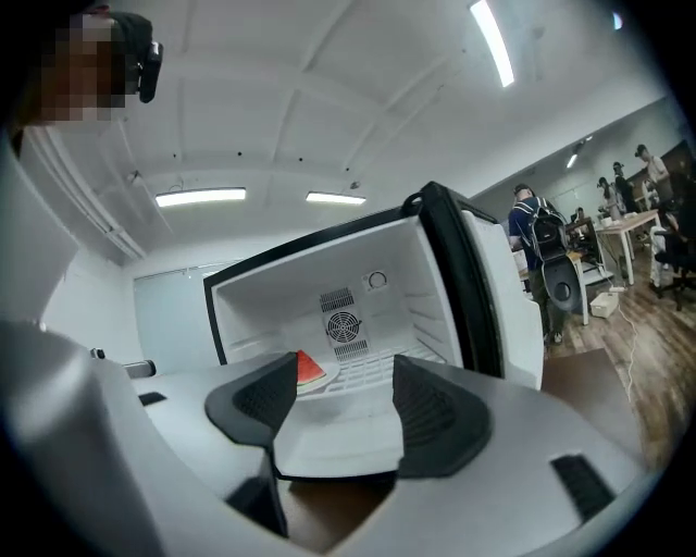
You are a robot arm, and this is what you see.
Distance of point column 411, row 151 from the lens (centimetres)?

286.7 centimetres

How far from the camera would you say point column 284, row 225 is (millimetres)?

3638 millimetres

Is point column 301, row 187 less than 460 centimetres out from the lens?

yes

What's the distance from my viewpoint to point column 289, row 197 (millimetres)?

3271 millimetres

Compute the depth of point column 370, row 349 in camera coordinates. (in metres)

0.412 metres

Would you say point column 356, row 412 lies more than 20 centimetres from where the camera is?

yes

